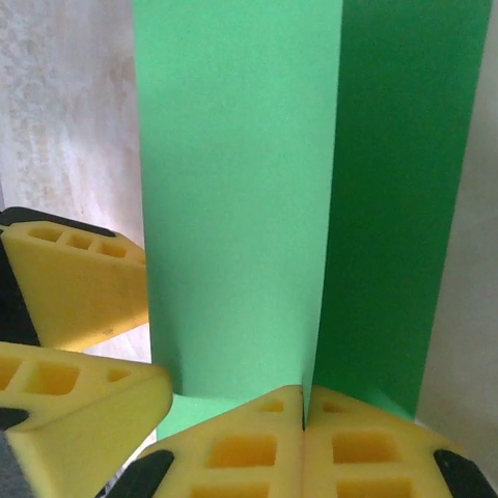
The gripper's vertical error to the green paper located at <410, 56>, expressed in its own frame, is 7.3 centimetres up.
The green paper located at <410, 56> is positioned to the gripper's right.
